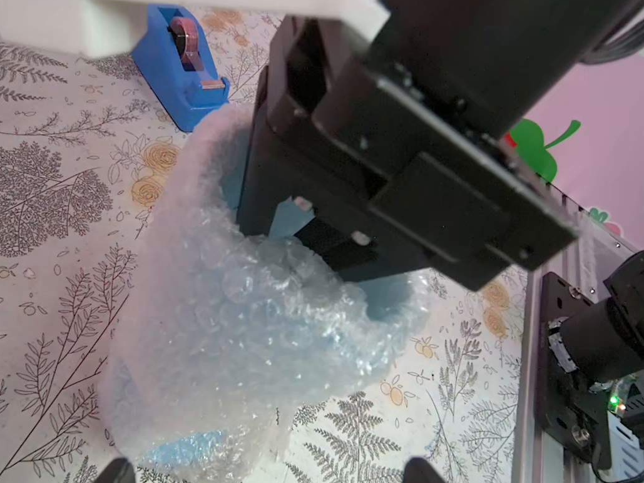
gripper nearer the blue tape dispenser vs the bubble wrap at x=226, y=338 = The bubble wrap
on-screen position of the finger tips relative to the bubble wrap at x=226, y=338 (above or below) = Below
